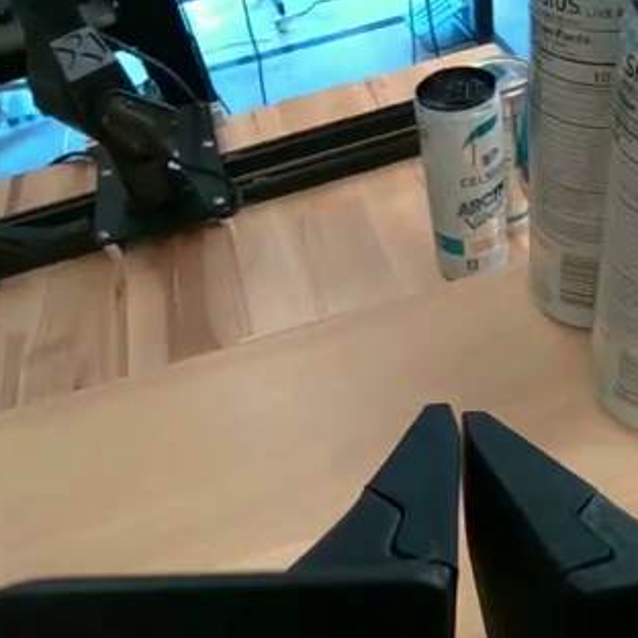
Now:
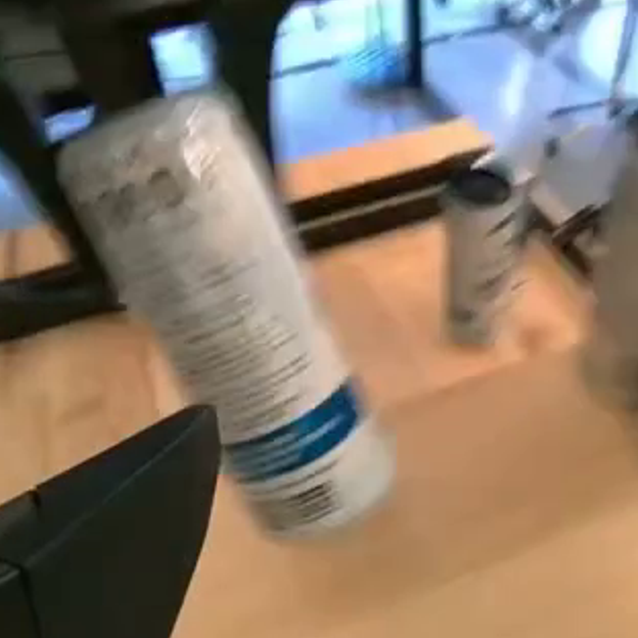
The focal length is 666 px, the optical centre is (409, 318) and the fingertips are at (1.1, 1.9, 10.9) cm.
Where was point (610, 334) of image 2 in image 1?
[551, 229]
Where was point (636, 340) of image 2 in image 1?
[581, 234]
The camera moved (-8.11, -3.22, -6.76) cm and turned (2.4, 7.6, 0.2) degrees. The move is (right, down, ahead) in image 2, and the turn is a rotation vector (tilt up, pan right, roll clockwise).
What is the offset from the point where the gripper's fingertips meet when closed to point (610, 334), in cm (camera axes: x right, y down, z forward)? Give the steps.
Same point in image 1: (551, 229)
Lens distortion: small
Without the rotation = (551, 229) rotated by (-2.4, -7.6, -0.2) degrees = (460, 258)
Parallax in x = 460 − 610 = -150 px
Pixels from centre = 460 − 409 = 51 px
Depth = (focal length × move right − pixels from centre × move ahead) ÷ parallax = (666 × (-8.11) − 51 × (-6.76)) ÷ (-150) = (-5401.26 − (-344.76)) ÷ (-150) = -5056.5 ÷ (-150) = 33.7 cm
Right of the camera = (x − centre x) × depth ÷ focal length = (610 − 409) × 33.7 ÷ 666 = 10.2 cm
Down from the camera = (y − centre y) × depth ÷ focal length = (334 − 318) × 33.7 ÷ 666 = 0.8 cm
From the fingertips = (right, down, depth) − fingertips = (10.2, 0.8, 33.7) − (1.1, 1.9, 10.9) = (9.1, -1.1, 22.8) cm
Between the fingers? no
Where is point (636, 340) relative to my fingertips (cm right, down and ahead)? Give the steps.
Same point in image 1: (581, 234)
Lens distortion: small
Without the rotation = (581, 234) rotated by (-2.4, -7.6, -0.2) degrees = (489, 264)
Parallax in x = 489 − 636 = -147 px
Pixels from centre = 489 − 409 = 80 px
Depth = (focal length × move right − pixels from centre × move ahead) ÷ parallax = (666 × (-8.11) − 80 × (-6.76)) ÷ (-147) = (-5401.26 − (-540.8)) ÷ (-147) = -4860.46 ÷ (-147) = 33.1 cm
Right of the camera = (x − centre x) × depth ÷ focal length = (636 − 409) × 33.1 ÷ 666 = 11.3 cm
Down from the camera = (y − centre y) × depth ÷ focal length = (340 − 318) × 33.1 ÷ 666 = 1.1 cm
From the fingertips = (right, down, depth) − fingertips = (11.3, 1.1, 33.1) − (1.1, 1.9, 10.9) = (10.2, -0.8, 22.2) cm
Between the fingers? no
